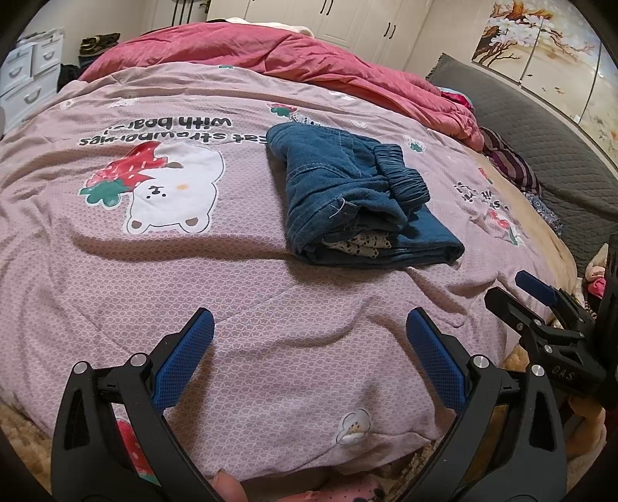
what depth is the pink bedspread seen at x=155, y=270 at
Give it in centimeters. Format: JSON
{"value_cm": 13.2}

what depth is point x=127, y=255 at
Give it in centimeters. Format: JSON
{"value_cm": 13.0}

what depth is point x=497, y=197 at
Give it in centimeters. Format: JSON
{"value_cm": 44.8}

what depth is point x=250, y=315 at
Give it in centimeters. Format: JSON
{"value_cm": 13.7}

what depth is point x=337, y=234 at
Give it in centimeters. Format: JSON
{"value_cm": 15.7}

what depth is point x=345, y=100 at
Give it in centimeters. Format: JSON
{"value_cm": 50.9}

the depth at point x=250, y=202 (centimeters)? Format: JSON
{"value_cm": 19.4}

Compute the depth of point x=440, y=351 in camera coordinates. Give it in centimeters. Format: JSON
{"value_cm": 7.7}

